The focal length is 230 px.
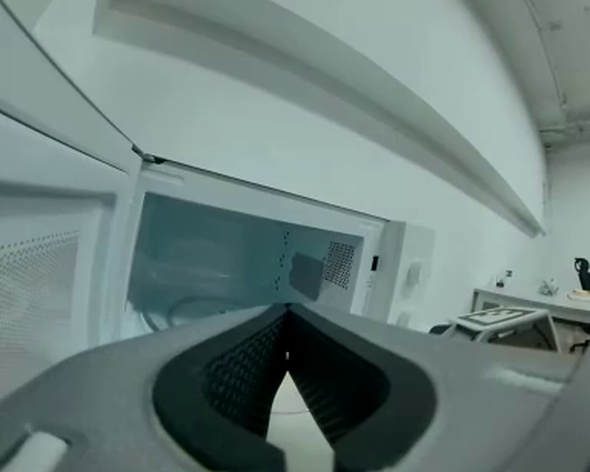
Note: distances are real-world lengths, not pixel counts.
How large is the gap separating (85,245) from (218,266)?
38.6 cm

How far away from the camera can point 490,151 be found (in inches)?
41.09

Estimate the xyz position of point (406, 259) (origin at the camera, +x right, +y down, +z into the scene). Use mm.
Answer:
(163, 38, 329)

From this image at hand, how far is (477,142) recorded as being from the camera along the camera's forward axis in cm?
92.6

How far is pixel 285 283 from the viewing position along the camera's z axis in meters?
0.507

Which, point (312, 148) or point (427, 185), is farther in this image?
point (427, 185)

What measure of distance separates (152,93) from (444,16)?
57.71 inches

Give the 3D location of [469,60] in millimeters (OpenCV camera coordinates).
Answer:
(1027, -952, 909)

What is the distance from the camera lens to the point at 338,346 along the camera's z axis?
8.0 cm

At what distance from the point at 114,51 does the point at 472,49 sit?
181.4 centimetres

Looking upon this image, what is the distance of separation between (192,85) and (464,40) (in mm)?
1550

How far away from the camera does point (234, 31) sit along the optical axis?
18.87 inches

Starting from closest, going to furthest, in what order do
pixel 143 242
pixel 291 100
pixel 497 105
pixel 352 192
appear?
pixel 143 242 → pixel 291 100 → pixel 352 192 → pixel 497 105

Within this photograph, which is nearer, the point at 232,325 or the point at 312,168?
the point at 232,325

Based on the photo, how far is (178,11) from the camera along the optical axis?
39.6 centimetres

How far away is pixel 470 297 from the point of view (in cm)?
140.6

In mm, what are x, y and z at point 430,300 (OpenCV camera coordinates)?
(681, 345, 1095)

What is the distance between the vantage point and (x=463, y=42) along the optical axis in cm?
87.7

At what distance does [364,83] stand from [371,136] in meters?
0.189

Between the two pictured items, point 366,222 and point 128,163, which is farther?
point 366,222

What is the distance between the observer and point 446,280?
45.68 inches

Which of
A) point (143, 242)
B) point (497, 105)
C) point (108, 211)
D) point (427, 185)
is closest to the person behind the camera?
point (108, 211)

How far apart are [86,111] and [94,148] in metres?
0.022
